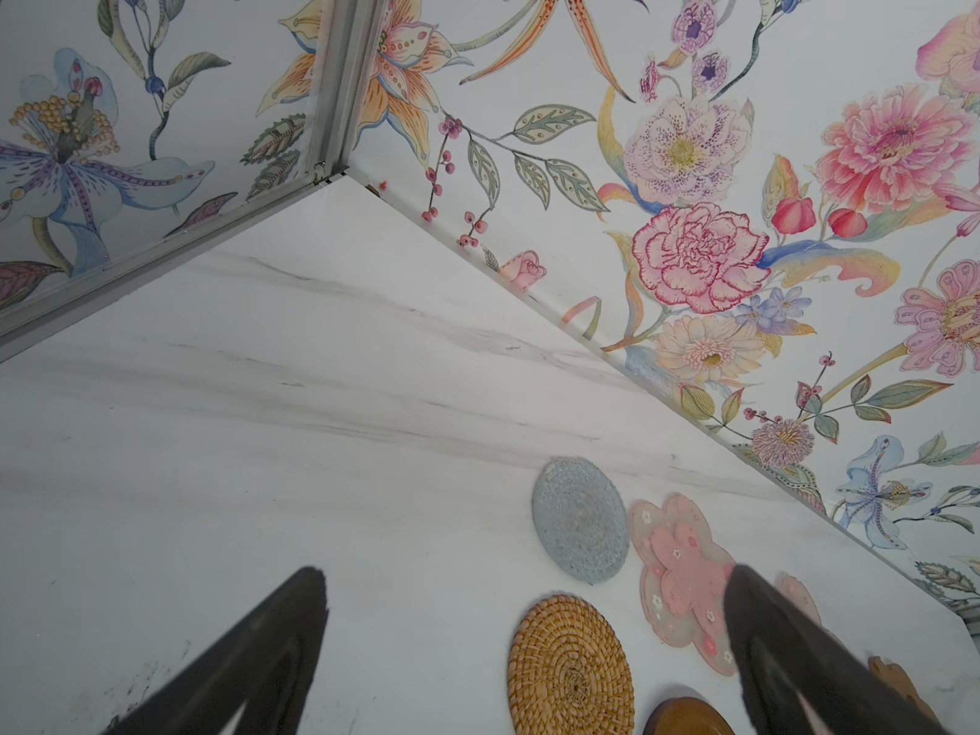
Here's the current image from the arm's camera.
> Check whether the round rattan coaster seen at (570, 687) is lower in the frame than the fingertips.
yes
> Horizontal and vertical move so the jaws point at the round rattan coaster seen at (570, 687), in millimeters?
right 34 / down 239
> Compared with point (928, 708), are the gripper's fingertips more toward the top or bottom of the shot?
top
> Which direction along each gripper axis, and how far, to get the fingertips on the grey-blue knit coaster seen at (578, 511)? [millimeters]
right 52 / down 202 / forward 220
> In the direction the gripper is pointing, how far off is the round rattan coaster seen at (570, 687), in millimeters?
102
